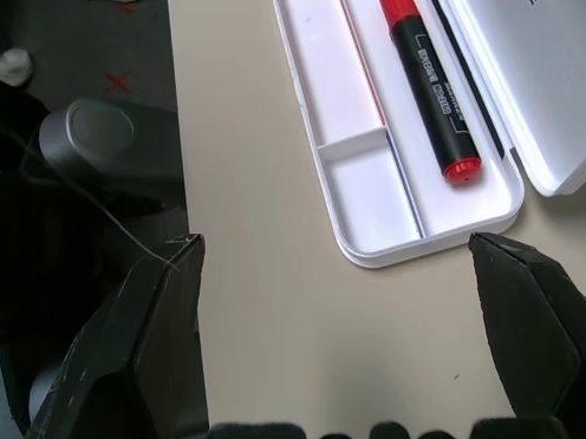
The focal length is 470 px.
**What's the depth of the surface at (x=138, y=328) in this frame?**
Somewhere near 8.1 centimeters.

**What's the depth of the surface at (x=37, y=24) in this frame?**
Somewhere near 140.8 centimeters.

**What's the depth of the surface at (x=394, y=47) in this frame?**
Somewhere near 25.1 centimeters.

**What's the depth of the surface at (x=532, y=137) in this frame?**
Somewhere near 19.6 centimeters.

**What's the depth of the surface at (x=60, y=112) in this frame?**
Somewhere near 42.4 centimeters.

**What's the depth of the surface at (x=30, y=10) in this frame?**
Somewhere near 144.2 centimeters.

